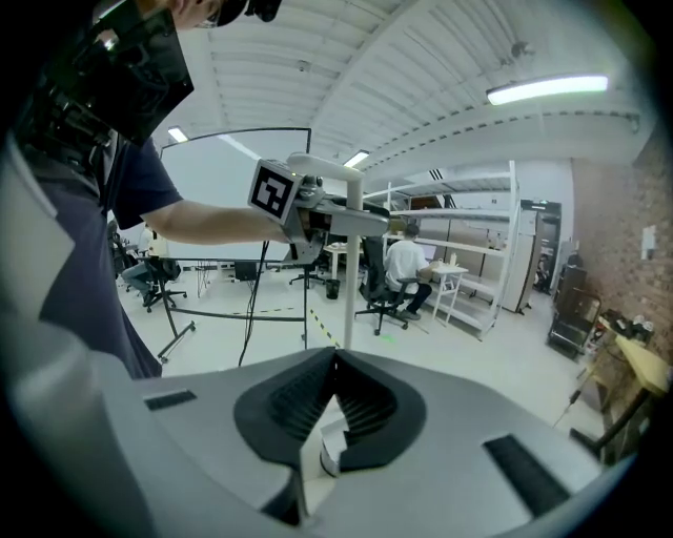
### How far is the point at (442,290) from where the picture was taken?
1.47 metres.

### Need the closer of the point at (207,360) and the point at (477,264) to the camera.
The point at (207,360).

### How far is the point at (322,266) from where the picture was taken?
3.71 metres.

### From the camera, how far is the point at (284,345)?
1.37 metres.

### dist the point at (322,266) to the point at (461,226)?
3.26 metres.

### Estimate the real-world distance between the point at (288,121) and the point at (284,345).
3.29 metres.

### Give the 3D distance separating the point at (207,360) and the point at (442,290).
2.32 metres.

